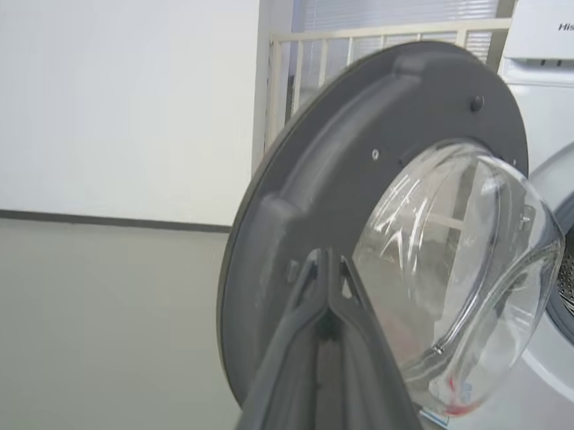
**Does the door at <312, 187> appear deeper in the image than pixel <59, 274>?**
No

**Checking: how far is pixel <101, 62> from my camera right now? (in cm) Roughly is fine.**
118 centimeters

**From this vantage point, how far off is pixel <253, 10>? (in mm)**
1149 millimeters

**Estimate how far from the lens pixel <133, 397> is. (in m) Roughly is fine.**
0.68 meters

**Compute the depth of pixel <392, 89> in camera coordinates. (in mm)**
215 millimeters

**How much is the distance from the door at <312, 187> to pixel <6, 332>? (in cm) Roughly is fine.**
95 centimeters

